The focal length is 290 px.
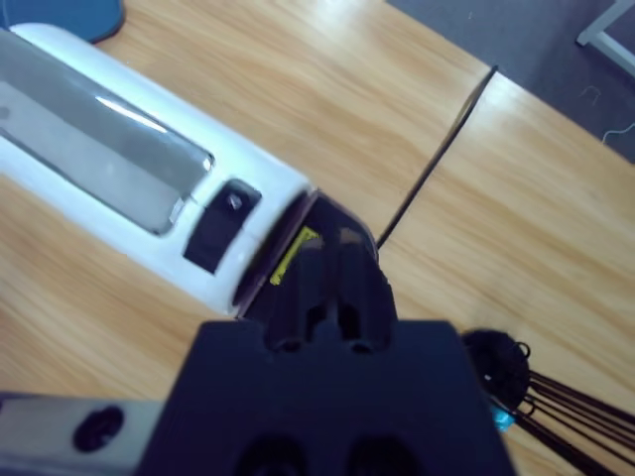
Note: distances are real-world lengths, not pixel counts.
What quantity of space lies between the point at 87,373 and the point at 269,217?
1.182 feet

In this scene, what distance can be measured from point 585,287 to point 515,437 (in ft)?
0.710

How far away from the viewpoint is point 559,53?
1.215m

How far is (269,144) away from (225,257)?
270 mm

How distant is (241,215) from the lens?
0.487 ft

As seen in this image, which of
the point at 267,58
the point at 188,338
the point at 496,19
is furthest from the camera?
the point at 496,19

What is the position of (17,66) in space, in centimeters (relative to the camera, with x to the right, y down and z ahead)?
(-16.5, -9.9, 14.7)

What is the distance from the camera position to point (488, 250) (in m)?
0.381

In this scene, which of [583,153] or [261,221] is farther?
[583,153]

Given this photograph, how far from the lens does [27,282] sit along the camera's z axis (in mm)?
350

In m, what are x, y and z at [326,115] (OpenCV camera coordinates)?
(0.002, -0.178, 0.384)

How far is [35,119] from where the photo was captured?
147 millimetres

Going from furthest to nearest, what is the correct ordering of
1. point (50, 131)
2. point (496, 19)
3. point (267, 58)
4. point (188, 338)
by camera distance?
point (496, 19) > point (267, 58) > point (188, 338) > point (50, 131)

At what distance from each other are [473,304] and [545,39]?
148.8cm

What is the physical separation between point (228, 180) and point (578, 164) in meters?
0.470

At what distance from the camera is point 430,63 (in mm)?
395

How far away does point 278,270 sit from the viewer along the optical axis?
19.9cm

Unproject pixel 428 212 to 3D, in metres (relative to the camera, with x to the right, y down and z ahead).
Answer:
(0.132, -0.051, 0.381)

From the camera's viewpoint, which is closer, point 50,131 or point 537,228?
point 50,131

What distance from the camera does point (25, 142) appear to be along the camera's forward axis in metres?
0.150

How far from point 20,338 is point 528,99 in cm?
72.0

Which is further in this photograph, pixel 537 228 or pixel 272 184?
pixel 537 228

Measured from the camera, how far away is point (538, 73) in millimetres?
1202
